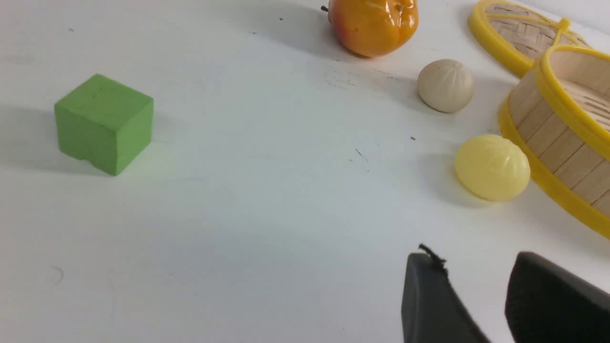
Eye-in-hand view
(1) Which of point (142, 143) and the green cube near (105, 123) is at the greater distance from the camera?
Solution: Point (142, 143).
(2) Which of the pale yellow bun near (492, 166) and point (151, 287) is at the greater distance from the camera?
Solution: The pale yellow bun near (492, 166).
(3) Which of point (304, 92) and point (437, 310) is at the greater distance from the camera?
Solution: Point (304, 92).
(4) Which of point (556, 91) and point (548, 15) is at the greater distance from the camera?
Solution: Point (548, 15).
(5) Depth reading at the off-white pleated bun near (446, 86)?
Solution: 378 millimetres.
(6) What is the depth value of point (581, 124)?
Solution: 337 millimetres.
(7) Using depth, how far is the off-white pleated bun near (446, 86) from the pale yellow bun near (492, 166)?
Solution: 100 millimetres.
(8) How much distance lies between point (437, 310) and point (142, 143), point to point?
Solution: 210 millimetres.
